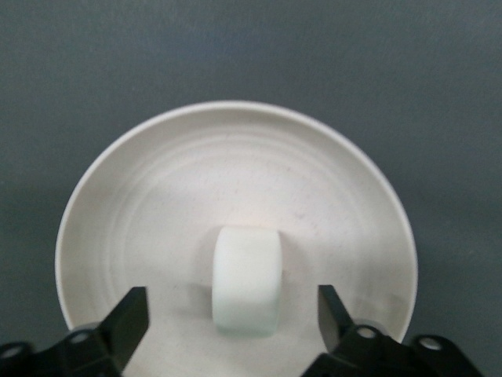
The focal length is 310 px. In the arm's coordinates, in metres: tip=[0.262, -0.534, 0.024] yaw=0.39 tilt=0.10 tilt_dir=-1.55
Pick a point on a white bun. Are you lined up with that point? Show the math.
White bun: at (246, 276)
Where the gripper would land: (235, 298)
Gap right in the picture ≈ 0.006 m
Gap up in the picture ≈ 0.013 m
Picture right, in the arm's axes = (cos(yaw), sin(yaw)) = (cos(0.39), sin(0.39)) = (0.925, 0.380)
Picture up, in the arm's axes = (-sin(yaw), cos(yaw)) = (-0.380, 0.925)
Move = gap right * picture right + gap up * picture up = 0.006 * (0.925, 0.380) + 0.013 * (-0.380, 0.925) = (0.001, 0.014) m
Goal = tip + move = (0.262, -0.534) + (0.001, 0.014) = (0.263, -0.520) m
Distance to move = sqrt(0.001^2 + 0.014^2) = 0.014 m
Lined up (within 0.02 m)? 0.014 < 0.02, so yes
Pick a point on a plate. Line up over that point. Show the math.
Plate: at (118, 181)
Where the gripper would land: (235, 298)
Gap right in the picture ≈ -0.065 m
Gap up in the picture ≈ 0.067 m
Picture right, in the arm's axes = (cos(yaw), sin(yaw)) = (cos(0.39), sin(0.39)) = (0.925, 0.380)
Picture up, in the arm's axes = (-sin(yaw), cos(yaw)) = (-0.380, 0.925)
Move = gap right * picture right + gap up * picture up = -0.065 * (0.925, 0.380) + 0.067 * (-0.380, 0.925) = (-0.086, 0.037) m
Goal = tip + move = (0.262, -0.534) + (-0.086, 0.037) = (0.176, -0.497) m
Distance to move = sqrt((-0.086)^2 + 0.037^2) = 0.094 m
Lined up to begin with (within 0.02 m)? 0.094 >= 0.02, so no
